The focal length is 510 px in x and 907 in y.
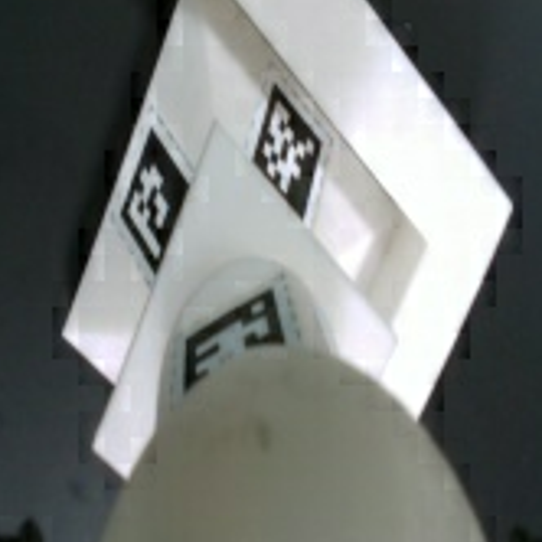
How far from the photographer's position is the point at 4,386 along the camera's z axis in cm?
18.5

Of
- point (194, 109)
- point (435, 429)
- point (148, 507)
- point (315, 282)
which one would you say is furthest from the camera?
point (435, 429)

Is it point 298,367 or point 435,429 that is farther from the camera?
point 435,429

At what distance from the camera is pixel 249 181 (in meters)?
0.12

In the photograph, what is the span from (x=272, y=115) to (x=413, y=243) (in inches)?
2.04

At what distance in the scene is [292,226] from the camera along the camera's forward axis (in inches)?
4.88

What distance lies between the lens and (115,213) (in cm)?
17.0

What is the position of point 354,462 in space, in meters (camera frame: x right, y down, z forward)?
(0.010, 0.013, 0.064)

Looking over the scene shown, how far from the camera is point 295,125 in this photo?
0.17m

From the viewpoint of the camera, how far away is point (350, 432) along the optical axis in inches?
2.62

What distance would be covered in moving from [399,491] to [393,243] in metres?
0.12

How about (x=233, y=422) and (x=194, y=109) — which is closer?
(x=233, y=422)

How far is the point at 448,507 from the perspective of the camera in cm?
6.7

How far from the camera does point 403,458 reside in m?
0.07

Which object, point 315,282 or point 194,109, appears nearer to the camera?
point 315,282

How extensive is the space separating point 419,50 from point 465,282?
0.05m

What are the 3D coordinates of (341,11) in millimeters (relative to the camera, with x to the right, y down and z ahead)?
(20, -41, 149)

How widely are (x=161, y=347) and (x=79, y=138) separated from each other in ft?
0.23

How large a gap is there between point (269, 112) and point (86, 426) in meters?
0.10

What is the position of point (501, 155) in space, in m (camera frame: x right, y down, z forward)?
(0.085, -0.024, 0.198)

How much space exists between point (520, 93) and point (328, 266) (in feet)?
0.35

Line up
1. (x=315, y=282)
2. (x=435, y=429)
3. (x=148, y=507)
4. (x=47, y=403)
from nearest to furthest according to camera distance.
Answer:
1. (x=148, y=507)
2. (x=315, y=282)
3. (x=47, y=403)
4. (x=435, y=429)

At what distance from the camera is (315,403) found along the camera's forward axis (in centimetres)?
6.9
